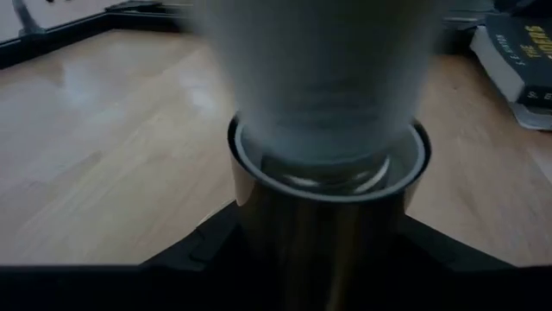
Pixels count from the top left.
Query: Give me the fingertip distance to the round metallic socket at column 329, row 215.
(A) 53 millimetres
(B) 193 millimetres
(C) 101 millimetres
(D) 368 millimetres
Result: (A)
